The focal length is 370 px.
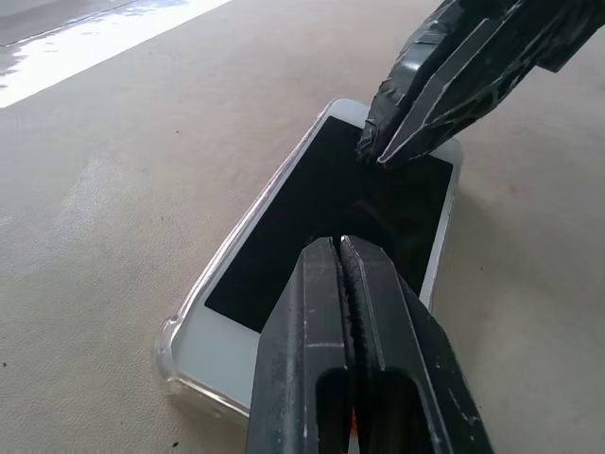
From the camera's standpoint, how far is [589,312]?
0.433ft

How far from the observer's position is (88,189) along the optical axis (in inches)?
5.01

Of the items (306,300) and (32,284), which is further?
(32,284)

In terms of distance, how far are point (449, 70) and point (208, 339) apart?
10.0cm

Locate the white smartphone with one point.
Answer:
(311,213)

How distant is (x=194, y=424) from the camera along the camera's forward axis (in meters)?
0.090

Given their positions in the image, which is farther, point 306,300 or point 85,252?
point 85,252

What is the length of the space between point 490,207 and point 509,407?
8.3 cm

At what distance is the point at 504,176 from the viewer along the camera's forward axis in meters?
0.173

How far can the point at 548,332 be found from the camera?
0.403ft

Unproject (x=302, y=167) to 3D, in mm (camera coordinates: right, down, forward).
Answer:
(0, -22, 132)

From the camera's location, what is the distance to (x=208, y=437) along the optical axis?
88 millimetres

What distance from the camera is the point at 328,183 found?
0.414ft

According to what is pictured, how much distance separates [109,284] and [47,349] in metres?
0.022

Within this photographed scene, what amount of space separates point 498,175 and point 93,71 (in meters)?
0.193

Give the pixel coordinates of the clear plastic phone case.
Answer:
[172,356]

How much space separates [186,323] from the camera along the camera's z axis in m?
0.094

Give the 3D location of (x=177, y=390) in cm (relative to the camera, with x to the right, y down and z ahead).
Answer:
(-3.1, 4.0, 9.1)

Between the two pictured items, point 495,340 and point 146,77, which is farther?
point 146,77
